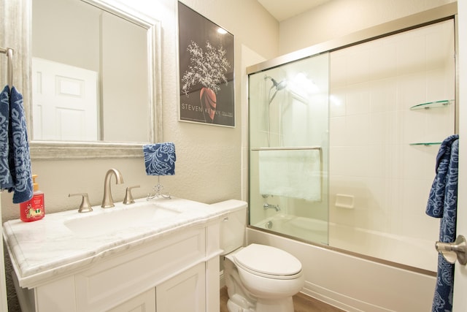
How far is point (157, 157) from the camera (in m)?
1.203
